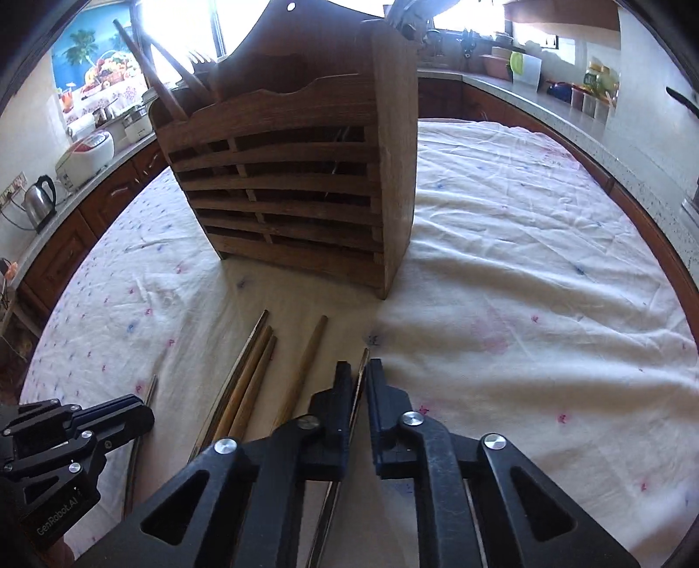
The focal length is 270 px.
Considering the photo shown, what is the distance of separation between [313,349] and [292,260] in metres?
0.059

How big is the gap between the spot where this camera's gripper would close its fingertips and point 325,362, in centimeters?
1.7

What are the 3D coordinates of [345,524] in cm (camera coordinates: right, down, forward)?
(-0.4, 9.3, 8.3)

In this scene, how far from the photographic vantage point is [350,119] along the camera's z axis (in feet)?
0.264

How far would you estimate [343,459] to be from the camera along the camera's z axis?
67 mm

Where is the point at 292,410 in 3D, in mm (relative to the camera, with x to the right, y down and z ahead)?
(-30, 53, 118)

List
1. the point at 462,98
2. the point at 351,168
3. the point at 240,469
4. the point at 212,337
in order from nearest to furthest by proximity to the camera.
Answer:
1. the point at 240,469
2. the point at 351,168
3. the point at 212,337
4. the point at 462,98

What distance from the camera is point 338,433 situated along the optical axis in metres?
0.075

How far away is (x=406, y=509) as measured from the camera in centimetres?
8.5

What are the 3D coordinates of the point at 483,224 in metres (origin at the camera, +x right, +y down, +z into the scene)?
(0.099, -0.058, 0.186)

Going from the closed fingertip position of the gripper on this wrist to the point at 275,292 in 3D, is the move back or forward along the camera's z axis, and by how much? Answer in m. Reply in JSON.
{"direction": "forward", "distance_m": 0.037}

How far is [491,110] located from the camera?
0.600m

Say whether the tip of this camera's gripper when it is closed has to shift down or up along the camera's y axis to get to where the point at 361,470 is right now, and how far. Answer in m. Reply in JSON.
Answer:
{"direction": "down", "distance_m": 0.036}

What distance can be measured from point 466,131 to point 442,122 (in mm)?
52

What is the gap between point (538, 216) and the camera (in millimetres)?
190

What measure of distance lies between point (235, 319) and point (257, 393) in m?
0.053

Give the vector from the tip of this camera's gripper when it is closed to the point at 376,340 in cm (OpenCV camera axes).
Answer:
(1.0, -1.6, 0.8)

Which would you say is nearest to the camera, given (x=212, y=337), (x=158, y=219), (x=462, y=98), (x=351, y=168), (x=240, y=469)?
(x=240, y=469)

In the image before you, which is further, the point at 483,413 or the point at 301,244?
the point at 301,244

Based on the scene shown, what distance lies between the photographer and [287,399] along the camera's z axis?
121 mm

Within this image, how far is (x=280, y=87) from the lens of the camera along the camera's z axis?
10.0cm

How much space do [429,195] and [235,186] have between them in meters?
0.160

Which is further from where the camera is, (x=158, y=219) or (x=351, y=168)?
(x=158, y=219)

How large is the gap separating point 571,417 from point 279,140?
191mm

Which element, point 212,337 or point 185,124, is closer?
point 185,124

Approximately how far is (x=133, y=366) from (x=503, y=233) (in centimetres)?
29.1

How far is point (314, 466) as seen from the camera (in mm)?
64
